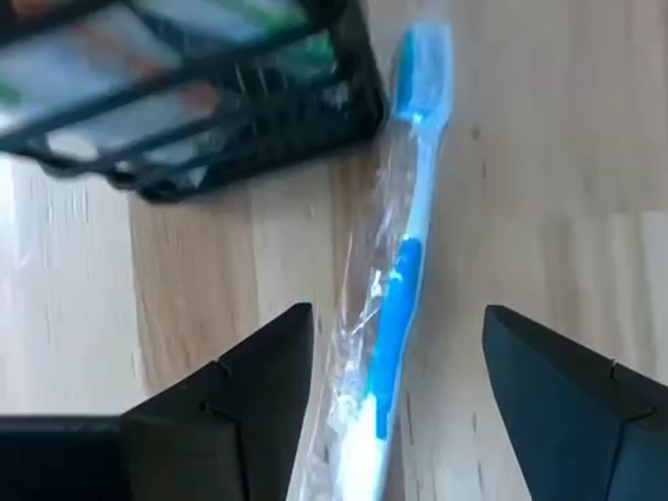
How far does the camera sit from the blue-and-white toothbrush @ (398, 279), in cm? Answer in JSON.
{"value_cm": 13.5}

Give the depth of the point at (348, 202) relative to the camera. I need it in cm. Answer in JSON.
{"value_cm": 14.7}

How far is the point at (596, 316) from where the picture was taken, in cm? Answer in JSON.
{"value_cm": 13.5}

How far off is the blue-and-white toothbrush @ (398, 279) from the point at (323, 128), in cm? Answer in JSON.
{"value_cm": 5.0}

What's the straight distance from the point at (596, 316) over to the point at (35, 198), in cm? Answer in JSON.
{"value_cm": 19.4}

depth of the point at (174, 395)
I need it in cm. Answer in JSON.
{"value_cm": 6.6}

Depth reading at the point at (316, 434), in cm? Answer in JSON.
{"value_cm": 14.9}

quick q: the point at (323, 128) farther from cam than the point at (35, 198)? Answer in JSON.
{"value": false}

